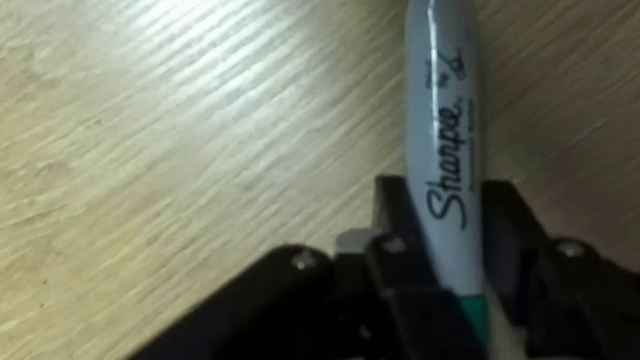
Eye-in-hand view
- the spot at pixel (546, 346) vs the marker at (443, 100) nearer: spot at pixel (546, 346)
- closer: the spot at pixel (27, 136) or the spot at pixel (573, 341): spot at pixel (573, 341)
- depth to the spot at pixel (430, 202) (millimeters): 155
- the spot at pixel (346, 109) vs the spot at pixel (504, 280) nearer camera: spot at pixel (504, 280)
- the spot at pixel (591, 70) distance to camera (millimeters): 193
